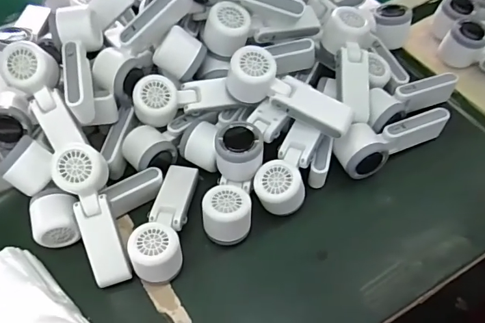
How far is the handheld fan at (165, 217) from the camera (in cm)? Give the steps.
Edge pixels: (171, 166), (149, 283)
Actual size ≈ 14.7 cm
Size in pixels = √((171 − 149)² + (283 − 166)²) = 119 px
Focal length ≈ 440 px
Distance = focal length × actual size ÷ size in pixels = 440 × 14.7 ÷ 119 = 54.4 cm
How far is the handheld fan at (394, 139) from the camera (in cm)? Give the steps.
Edge pixels: (342, 168), (445, 108)
Actual size ≈ 16.1 cm
Size in pixels = √((445 − 342)² + (168 − 108)²) = 119 px
Distance = focal length × actual size ÷ size in pixels = 440 × 16.1 ÷ 119 = 59.5 cm
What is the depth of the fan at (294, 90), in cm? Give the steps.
Edge pixels: (229, 65), (352, 114)
Actual size ≈ 16.8 cm
Size in pixels = √((352 − 229)² + (114 − 65)²) = 132 px
Distance = focal length × actual size ÷ size in pixels = 440 × 16.8 ÷ 132 = 56.0 cm
